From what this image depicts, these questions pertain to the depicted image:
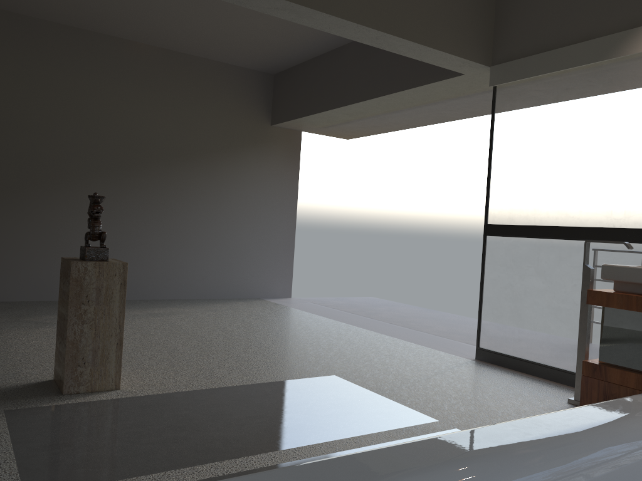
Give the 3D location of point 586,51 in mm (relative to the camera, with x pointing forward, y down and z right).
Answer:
(3701, -1226, 1768)

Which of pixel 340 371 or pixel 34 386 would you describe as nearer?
pixel 34 386

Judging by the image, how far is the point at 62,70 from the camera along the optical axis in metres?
6.01

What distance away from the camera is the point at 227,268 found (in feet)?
23.5

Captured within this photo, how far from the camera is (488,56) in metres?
4.35

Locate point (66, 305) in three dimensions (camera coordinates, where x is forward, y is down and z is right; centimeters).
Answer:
(292, 37, -134)

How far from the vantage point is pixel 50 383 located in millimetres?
3074

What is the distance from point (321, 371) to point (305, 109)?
3835 mm

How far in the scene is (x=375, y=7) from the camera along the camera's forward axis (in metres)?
3.72

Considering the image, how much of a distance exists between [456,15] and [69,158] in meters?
4.31

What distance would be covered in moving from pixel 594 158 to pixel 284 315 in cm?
379

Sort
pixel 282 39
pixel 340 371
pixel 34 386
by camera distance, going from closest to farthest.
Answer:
pixel 34 386, pixel 340 371, pixel 282 39

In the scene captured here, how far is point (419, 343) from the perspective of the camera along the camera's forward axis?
195 inches

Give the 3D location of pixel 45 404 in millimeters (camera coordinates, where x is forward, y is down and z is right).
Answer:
(2733, 833, -1355)

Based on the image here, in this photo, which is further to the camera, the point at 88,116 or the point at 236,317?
the point at 88,116

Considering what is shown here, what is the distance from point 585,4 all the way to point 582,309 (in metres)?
2.04

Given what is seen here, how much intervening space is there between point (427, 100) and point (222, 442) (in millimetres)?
4131

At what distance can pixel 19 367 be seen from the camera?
3358 millimetres

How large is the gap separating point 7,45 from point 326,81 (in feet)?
11.0

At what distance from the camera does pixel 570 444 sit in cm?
124

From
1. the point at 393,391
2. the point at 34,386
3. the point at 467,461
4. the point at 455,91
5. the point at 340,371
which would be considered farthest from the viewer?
the point at 455,91

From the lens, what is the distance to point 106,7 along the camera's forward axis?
17.9 ft

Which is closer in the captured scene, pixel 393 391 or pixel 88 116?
pixel 393 391
